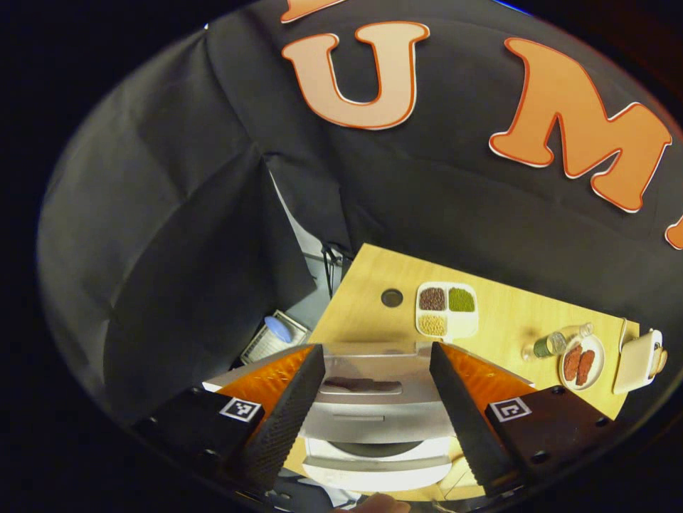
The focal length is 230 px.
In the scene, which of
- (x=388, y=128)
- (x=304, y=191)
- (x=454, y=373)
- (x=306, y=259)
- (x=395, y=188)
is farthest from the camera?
(x=306, y=259)

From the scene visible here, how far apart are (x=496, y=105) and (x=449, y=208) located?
0.963 feet

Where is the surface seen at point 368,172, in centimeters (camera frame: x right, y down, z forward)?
(6.1, -23.5, 52.7)

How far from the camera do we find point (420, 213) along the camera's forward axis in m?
0.54

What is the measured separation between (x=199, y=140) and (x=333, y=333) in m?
0.64

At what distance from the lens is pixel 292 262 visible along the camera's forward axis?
41.93 inches

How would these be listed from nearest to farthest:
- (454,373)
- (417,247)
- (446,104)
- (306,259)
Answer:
(454,373) < (446,104) < (417,247) < (306,259)

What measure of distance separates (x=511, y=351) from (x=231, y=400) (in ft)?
1.94

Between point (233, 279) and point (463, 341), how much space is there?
72.6 centimetres

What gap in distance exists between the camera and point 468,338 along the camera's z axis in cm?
44.2

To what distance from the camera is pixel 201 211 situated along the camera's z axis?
510mm

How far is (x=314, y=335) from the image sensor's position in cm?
50.3

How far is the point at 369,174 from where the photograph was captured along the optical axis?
1.742 feet

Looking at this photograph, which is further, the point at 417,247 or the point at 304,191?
the point at 304,191

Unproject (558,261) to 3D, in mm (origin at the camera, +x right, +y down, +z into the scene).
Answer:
(517, 12, 363)

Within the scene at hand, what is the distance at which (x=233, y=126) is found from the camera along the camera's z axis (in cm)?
49.2

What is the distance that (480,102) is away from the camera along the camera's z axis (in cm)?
22.7

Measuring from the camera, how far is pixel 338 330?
50.7cm

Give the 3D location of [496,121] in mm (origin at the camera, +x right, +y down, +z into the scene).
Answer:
(235, -250, 238)

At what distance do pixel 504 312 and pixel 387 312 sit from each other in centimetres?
31.6

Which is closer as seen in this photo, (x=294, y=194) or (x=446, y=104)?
(x=446, y=104)

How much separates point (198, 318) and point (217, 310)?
8.9 cm

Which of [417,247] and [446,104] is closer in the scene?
[446,104]
